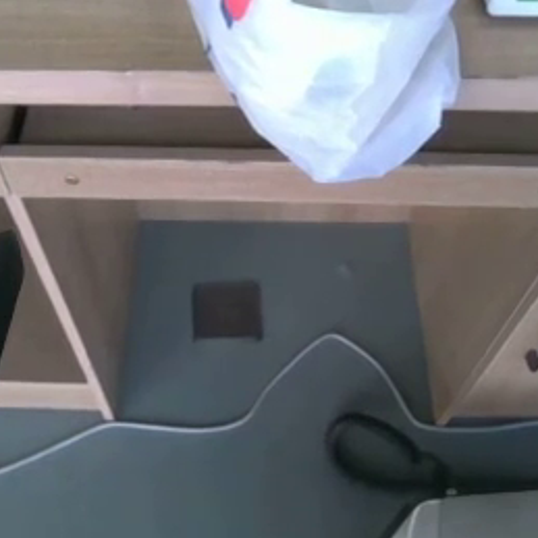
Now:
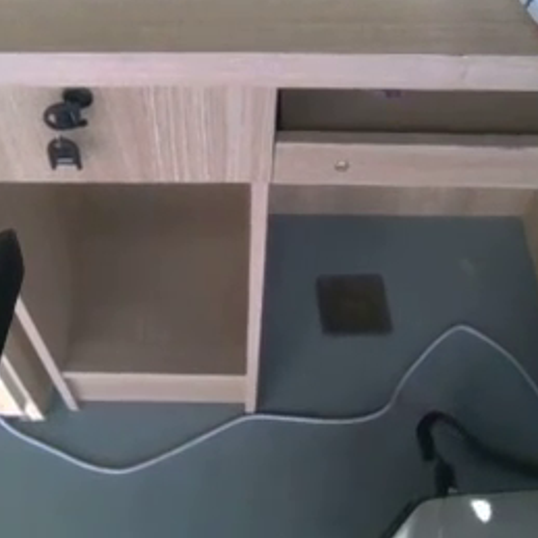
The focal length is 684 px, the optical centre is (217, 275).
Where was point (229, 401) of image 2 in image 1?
[85, 409]
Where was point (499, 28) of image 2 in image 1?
[173, 43]
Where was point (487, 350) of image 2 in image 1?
[355, 358]
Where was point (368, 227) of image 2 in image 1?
[250, 234]
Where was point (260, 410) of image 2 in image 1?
[120, 418]
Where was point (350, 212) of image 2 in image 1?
[233, 219]
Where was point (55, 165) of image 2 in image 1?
out of view
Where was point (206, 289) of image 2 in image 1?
hidden
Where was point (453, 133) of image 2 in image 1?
[179, 147]
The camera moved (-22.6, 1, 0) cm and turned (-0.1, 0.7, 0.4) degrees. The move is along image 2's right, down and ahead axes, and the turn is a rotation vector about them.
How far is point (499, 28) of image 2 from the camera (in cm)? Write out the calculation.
Match in image 1: (173, 43)
Lens distortion: small
Corrected for the turn = (173, 43) rotated by (0.1, -0.7, -0.4) degrees = (163, 42)
Disparity in x = 163 − 499 = -336 px
Pixels from centre = 163 − 217 = -54 px
Depth = (focal length × move right − pixels from centre × move ahead) / disparity = (684 × (-22.6) − (-54) × 0) / (-336) = (-15458.4 − 0) / (-336) = -15458.4 / (-336) = 46.0 cm
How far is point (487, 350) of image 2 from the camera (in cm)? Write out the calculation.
Match in image 1: (355, 358)
Lens distortion: small
Corrected for the turn = (355, 358) rotated by (0.1, -0.7, -0.4) degrees = (347, 356)
Disparity in x = 347 − 487 = -140 px
Pixels from centre = 347 − 217 = 130 px
Depth = (focal length × move right − pixels from centre × move ahead) / disparity = (684 × (-22.6) − 130 × 0) / (-140) = (-15458.4 − 0) / (-140) = -15458.4 / (-140) = 110.4 cm
